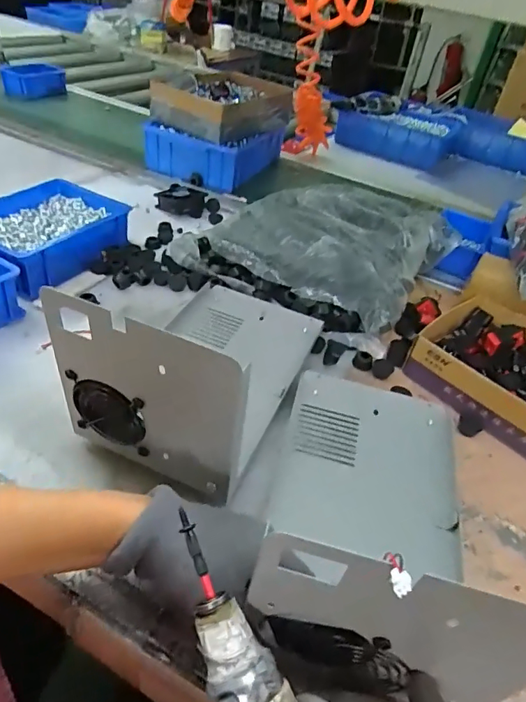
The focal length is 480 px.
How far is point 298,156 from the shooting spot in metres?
1.19

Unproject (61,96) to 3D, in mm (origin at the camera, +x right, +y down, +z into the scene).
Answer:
(-545, -689, 1296)

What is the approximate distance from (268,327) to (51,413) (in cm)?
25.6

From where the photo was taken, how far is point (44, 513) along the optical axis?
0.941 feet

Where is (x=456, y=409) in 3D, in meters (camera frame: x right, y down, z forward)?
(0.214, 0.065, 0.528)

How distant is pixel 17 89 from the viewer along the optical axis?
1282mm

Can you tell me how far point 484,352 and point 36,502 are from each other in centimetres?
49.6

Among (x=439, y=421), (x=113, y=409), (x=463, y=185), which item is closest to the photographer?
(x=113, y=409)

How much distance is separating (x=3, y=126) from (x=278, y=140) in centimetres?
62.3

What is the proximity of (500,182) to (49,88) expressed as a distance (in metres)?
1.22

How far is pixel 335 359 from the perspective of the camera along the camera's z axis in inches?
22.12

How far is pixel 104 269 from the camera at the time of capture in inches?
25.58

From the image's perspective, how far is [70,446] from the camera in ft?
1.43

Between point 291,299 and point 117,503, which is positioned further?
point 291,299

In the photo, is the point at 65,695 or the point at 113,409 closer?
the point at 113,409

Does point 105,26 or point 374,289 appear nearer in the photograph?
point 374,289

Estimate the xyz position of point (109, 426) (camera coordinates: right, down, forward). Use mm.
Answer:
(-127, 62, 395)

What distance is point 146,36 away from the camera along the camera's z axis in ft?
6.79

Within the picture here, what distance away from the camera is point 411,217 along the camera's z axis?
68.4 cm

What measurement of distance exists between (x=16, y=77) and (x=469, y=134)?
3.900ft

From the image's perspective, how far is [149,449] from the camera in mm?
391

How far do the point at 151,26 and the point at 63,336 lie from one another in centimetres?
221.8

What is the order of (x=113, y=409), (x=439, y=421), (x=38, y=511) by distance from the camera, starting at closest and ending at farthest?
1. (x=38, y=511)
2. (x=113, y=409)
3. (x=439, y=421)
